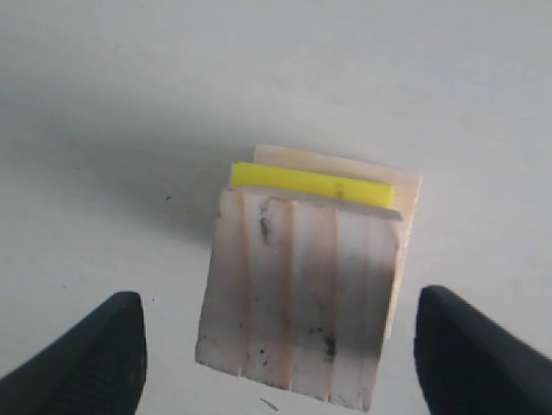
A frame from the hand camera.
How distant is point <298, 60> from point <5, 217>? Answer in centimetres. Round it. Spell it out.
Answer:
twenty-four centimetres
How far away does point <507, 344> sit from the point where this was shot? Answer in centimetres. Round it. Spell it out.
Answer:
nine centimetres
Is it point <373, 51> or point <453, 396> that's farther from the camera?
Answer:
point <373, 51>
